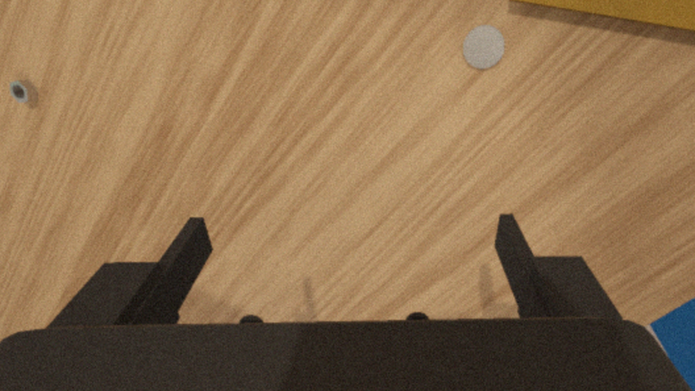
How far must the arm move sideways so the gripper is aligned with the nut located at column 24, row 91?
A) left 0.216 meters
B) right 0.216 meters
A
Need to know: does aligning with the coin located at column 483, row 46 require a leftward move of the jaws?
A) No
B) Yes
A
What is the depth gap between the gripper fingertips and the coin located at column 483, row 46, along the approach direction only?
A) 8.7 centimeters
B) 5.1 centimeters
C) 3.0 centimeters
A
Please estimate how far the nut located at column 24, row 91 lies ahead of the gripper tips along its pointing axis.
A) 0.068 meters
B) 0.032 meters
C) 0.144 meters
C
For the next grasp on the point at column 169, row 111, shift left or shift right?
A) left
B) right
A
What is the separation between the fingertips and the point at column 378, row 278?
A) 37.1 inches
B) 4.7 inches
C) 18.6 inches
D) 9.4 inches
B
